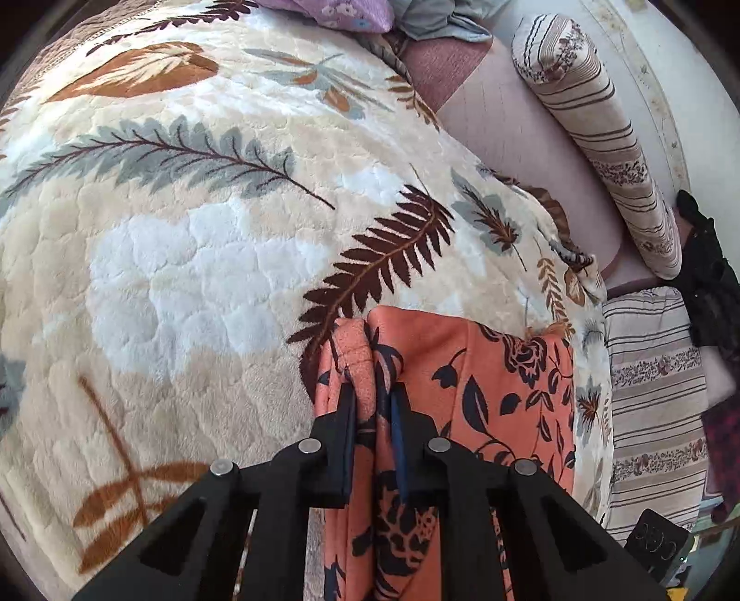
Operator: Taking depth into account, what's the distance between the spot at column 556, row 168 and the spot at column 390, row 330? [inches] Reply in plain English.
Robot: Around 21.0 in.
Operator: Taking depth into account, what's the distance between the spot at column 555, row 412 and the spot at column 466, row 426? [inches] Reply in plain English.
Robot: Around 4.5 in.
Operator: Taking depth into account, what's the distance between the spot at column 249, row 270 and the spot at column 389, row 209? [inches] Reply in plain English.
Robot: Around 4.8 in.
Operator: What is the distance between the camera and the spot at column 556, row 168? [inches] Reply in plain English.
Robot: I'd say 15.6 in.
